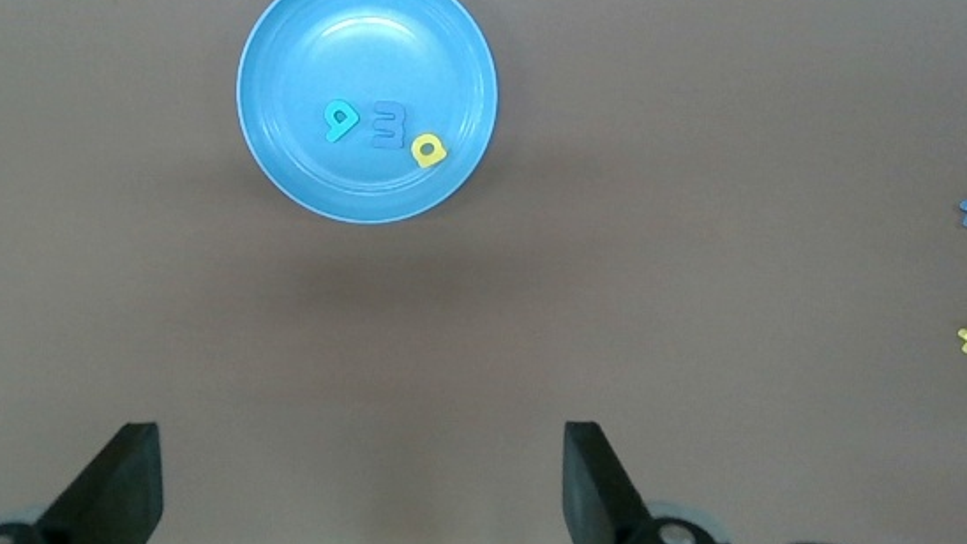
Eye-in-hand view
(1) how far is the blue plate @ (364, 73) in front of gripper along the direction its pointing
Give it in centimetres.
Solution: about 38.1 centimeters
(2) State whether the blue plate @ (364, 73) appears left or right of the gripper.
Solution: left
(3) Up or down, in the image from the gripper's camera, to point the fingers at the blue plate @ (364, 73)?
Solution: up
